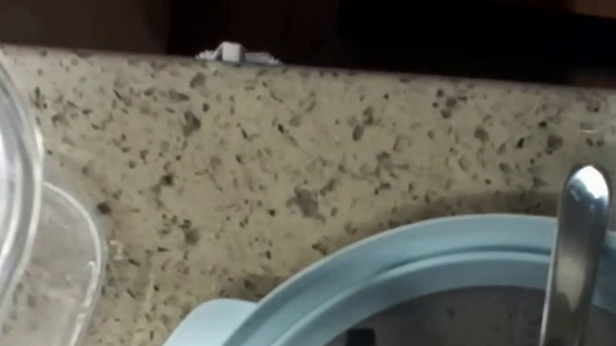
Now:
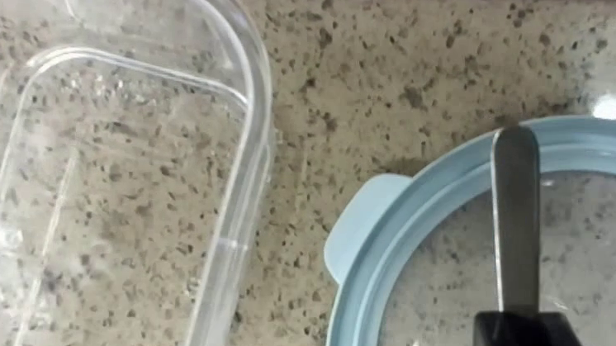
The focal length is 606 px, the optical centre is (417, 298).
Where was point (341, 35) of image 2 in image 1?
[213, 121]
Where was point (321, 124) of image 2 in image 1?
[178, 235]
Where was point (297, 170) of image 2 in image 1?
[139, 297]
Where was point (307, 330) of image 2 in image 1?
out of view
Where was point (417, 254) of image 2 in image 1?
out of view
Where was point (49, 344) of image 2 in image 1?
out of view
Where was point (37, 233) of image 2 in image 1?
out of view
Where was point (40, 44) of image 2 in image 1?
out of view
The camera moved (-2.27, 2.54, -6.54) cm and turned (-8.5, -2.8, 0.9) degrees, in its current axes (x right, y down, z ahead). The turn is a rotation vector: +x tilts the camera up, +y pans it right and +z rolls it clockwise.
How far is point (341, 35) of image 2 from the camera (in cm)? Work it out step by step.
Match in image 1: (213, 121)
Lens distortion: small
Without the rotation = (213, 121) rotated by (8.5, 2.8, -0.9) degrees = (232, 25)
Disparity in x = 232 - 341 = -109 px
Pixels from centre = 232 - 417 = -185 px
Depth = (focal length * move right - pixels from centre * move ahead) / disparity = (606 * (-2.27) - (-185) * (-6.54)) / (-109) = (-1375.62 - 1209.9) / (-109) = -2585.52 / (-109) = 23.7 cm
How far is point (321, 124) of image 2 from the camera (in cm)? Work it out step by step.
Match in image 1: (178, 235)
Lens distortion: small
Without the rotation = (178, 235) rotated by (8.5, 2.8, -0.9) degrees = (204, 148)
Disparity in x = 204 - 321 = -117 px
Pixels from centre = 204 - 417 = -213 px
Depth = (focal length * move right - pixels from centre * move ahead) / disparity = (606 * (-2.27) - (-213) * (-6.54)) / (-117) = (-1375.62 - 1393.02) / (-117) = -2768.64 / (-117) = 23.7 cm
